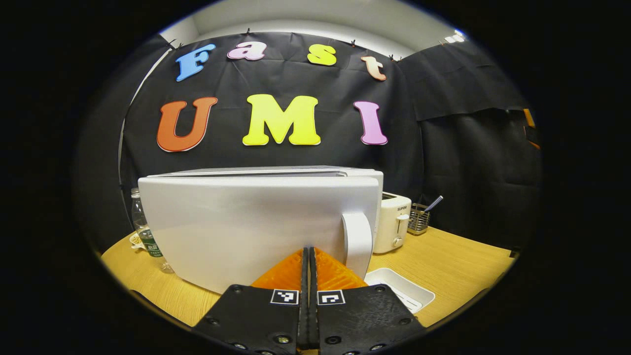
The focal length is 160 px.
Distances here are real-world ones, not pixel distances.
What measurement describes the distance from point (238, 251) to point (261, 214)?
0.192 feet

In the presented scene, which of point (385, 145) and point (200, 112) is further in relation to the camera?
point (385, 145)

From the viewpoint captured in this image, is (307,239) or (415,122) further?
(415,122)

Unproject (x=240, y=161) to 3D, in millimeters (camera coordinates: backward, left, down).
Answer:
(-599, 299, -89)

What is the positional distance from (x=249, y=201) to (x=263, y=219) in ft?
0.078

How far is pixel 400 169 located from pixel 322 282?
0.839 m

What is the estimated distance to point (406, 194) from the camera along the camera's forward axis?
30.62 inches

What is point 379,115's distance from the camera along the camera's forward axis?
74.0 centimetres

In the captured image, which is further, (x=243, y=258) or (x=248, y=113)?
(x=248, y=113)

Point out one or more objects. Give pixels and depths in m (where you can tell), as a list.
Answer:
- water bottle (148, 236)
- wire utensil holder (419, 216)
- white microwave door (247, 227): 0.138 m

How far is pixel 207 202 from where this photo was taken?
5.12 inches

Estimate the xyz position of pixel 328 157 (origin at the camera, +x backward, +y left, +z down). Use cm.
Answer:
(-69.5, -6.7, -11.9)

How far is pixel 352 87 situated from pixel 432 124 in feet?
1.861

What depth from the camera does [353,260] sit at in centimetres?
12.5

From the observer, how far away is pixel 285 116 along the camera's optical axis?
65.2 centimetres

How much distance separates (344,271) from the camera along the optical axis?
97 millimetres

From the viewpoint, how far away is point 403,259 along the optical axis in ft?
0.961

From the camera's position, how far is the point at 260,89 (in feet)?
1.992
